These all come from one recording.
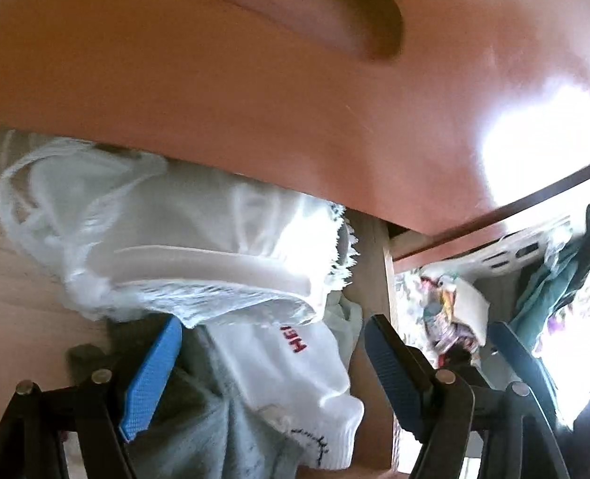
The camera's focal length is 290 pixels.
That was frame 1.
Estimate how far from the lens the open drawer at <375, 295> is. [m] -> 0.228
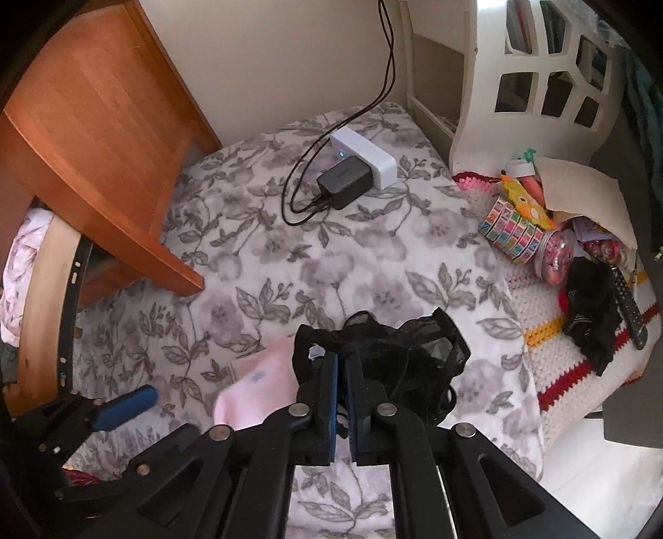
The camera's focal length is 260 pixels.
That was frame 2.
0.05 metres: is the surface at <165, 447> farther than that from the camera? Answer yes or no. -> Yes.
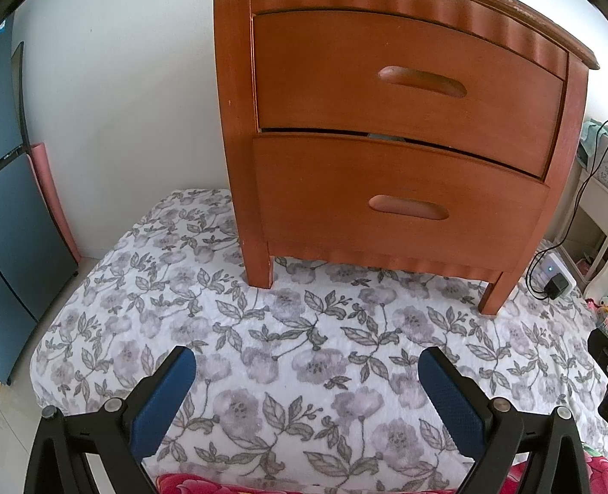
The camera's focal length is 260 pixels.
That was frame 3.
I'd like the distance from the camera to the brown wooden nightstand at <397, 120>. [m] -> 0.240
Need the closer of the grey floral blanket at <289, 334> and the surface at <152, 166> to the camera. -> grey floral blanket at <289, 334>
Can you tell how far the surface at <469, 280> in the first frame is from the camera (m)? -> 0.814
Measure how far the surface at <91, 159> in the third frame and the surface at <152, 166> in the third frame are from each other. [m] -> 0.358
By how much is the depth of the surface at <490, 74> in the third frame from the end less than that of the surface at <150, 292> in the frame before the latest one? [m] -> 0.288
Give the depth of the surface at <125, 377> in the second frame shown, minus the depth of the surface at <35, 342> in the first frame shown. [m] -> 0.192
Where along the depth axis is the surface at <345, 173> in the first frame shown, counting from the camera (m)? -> 0.106
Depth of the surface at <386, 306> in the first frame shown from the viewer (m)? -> 0.218
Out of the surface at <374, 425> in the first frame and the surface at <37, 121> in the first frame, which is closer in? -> surface at <37, 121> in the first frame
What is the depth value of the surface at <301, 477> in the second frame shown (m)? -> 0.216
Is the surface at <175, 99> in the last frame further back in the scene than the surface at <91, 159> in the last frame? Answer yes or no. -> No.
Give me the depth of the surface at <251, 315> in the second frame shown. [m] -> 0.293
